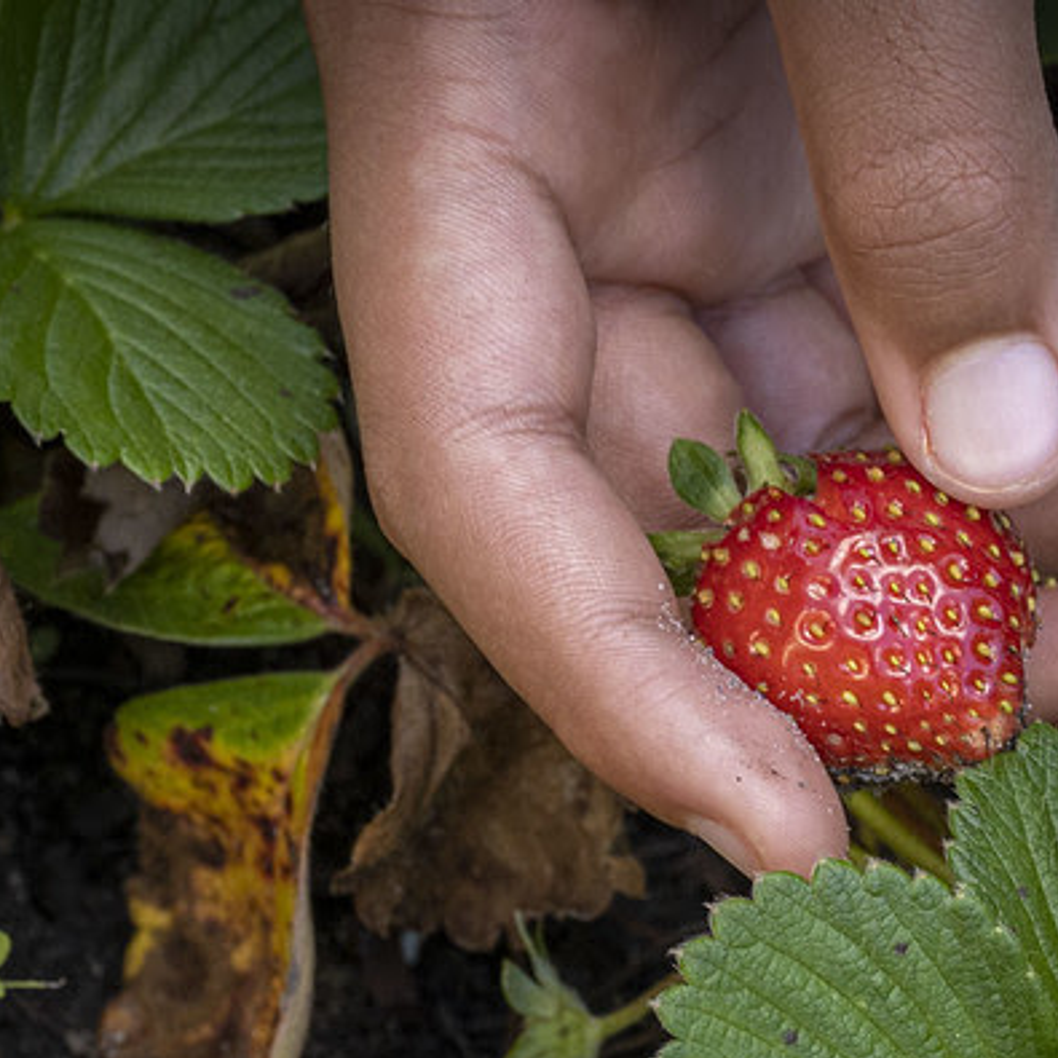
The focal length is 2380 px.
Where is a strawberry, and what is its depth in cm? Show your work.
Pixel: (861, 603)
Edges: (676, 448), (1016, 732)
Apparent span = sqrt((1016 - 676)^2 + (732 - 448)^2) = 443 px
Real span: about 3.7 cm
Distance = focal length * real span / apparent span = 2380 * 3.7 / 443 = 19.9 cm
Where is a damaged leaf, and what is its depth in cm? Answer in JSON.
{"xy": [220, 903], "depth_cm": 23.0}
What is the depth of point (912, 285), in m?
0.191
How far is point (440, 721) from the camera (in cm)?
23.4
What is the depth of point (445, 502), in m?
0.203
